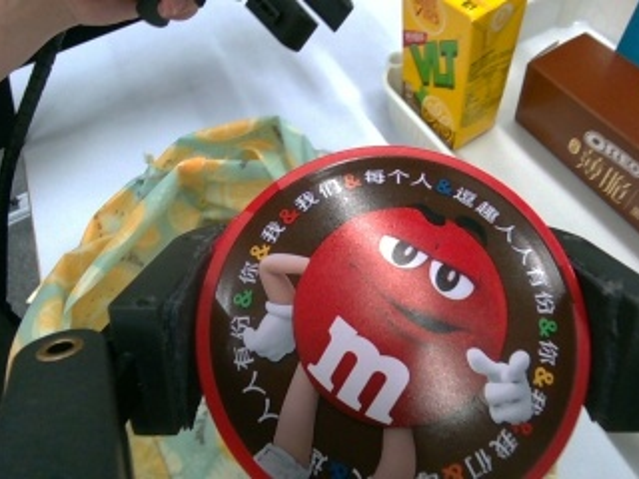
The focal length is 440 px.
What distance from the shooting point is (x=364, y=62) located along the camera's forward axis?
1.240 feet

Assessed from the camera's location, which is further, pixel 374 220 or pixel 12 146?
pixel 12 146

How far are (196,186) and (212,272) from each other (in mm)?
182

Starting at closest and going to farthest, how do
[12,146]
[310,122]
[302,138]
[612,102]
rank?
[302,138], [612,102], [310,122], [12,146]

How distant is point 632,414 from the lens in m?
0.069

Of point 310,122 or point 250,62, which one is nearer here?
point 310,122

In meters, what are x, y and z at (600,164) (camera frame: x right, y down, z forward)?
(0.172, -0.046, 0.253)

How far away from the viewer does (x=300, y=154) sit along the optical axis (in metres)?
0.214

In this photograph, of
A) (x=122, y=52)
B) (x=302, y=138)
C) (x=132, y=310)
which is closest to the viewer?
(x=132, y=310)

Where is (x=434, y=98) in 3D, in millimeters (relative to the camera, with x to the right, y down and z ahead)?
(80, -98, 295)

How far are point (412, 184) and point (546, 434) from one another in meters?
0.047

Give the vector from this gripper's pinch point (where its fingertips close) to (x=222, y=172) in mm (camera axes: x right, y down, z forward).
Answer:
(-68, -42, 123)

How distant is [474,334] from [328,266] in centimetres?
2.7

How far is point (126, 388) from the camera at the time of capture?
2.71 inches

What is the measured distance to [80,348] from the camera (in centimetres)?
6.6

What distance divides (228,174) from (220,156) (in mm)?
17

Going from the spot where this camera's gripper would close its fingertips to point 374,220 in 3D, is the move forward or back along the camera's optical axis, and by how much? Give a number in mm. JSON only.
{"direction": "back", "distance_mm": 35}

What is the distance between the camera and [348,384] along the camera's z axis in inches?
2.77

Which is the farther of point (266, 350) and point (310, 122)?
point (310, 122)

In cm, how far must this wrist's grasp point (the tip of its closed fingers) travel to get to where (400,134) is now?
23.2

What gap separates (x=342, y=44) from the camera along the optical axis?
396mm

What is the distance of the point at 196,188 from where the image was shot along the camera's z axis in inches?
9.86

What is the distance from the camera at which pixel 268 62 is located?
40.2 centimetres

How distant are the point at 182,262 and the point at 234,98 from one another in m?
0.333

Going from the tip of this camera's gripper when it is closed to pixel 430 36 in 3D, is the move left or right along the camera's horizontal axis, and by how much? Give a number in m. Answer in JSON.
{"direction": "right", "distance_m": 0.052}

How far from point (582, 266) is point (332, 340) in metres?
0.047

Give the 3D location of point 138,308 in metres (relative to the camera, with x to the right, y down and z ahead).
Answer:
(-0.027, 0.010, 0.068)
